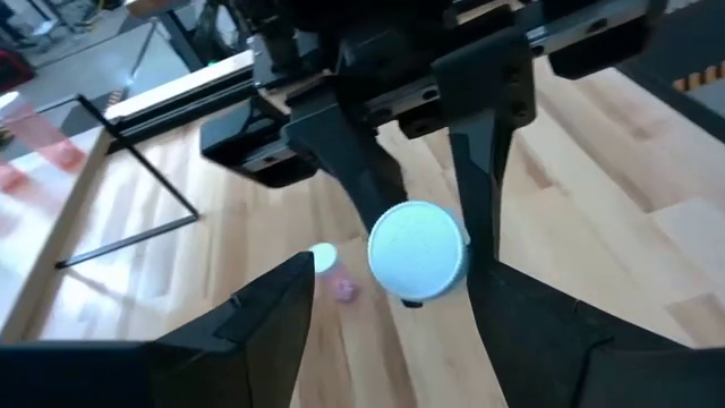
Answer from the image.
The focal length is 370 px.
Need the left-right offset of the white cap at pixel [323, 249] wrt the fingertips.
4.3 centimeters left
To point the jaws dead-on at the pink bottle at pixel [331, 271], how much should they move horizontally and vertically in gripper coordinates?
3.6 centimeters left and 8.7 centimeters down
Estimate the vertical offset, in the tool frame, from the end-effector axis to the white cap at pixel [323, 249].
7.3 centimeters down
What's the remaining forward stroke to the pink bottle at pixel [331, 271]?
about 15.0 centimeters
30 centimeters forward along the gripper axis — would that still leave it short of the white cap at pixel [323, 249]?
nope
